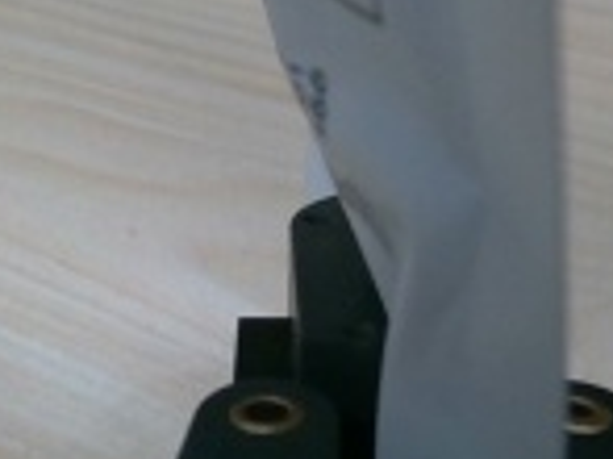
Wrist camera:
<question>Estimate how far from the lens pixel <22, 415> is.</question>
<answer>around 16.5 cm</answer>
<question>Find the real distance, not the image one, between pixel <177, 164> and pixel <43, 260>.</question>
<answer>around 3.7 cm</answer>
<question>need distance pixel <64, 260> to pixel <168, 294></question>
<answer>around 2.4 cm</answer>
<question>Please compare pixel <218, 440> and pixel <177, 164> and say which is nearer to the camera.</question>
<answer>pixel <218, 440></answer>
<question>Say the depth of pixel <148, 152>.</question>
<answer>around 20.7 cm</answer>
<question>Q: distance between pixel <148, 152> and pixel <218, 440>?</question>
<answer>around 14.2 cm</answer>
